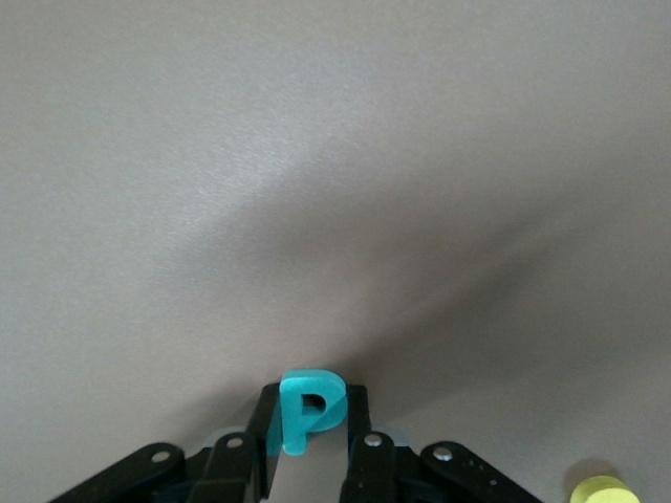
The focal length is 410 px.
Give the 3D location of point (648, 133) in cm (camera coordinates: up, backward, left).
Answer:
(4.5, -14.8, -11.3)

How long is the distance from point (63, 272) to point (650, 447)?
242 millimetres

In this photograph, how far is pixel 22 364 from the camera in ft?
0.513

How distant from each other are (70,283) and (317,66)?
0.400 feet

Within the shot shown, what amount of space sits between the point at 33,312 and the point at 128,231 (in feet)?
0.163

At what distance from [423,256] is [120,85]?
0.126 meters

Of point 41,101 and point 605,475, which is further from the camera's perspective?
point 605,475

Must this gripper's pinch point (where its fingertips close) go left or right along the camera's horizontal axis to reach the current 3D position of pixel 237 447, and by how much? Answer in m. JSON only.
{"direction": "left", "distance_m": 0.018}

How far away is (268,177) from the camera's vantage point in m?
0.148

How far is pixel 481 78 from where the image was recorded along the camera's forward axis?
0.473 ft

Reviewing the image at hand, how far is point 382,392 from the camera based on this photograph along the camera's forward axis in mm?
160

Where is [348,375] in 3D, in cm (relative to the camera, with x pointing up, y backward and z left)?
(-4.7, -15.8, -0.4)

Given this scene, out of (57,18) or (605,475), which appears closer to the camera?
(57,18)

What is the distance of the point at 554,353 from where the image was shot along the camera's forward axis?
0.158m

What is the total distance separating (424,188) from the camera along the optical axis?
0.149m

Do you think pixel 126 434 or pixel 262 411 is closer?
pixel 262 411

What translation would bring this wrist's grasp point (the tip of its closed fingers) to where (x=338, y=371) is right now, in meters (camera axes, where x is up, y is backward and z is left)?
(0.017, 0.006, -0.010)

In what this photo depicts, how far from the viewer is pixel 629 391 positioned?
0.527ft

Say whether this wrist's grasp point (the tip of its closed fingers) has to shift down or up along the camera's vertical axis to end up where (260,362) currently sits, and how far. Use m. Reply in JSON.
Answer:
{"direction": "up", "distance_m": 0.021}

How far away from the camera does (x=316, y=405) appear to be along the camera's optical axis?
15.5 cm

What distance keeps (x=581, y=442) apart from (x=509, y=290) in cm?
7.1

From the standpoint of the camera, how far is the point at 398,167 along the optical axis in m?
0.148

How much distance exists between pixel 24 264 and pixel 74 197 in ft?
0.107

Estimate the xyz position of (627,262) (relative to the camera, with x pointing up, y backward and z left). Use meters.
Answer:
(-0.002, -0.154, -0.110)

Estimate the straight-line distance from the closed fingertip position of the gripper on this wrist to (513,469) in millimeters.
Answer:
85
